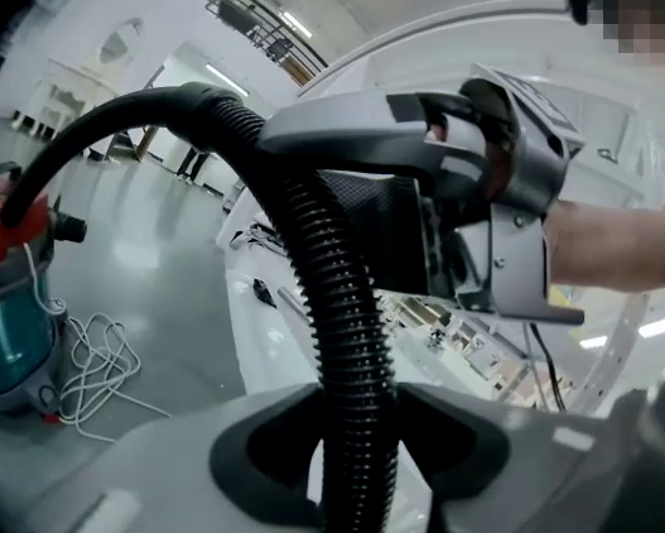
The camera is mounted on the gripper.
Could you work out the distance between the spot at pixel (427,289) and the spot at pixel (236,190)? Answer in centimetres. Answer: 536.8 centimetres.
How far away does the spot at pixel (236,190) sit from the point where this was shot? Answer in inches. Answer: 176.4 inches.
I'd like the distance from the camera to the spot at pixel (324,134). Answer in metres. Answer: 0.092 metres.
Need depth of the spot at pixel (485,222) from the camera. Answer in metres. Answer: 0.086 metres.
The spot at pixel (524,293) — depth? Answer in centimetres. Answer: 7.2 centimetres.
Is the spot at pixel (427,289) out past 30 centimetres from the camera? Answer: No.
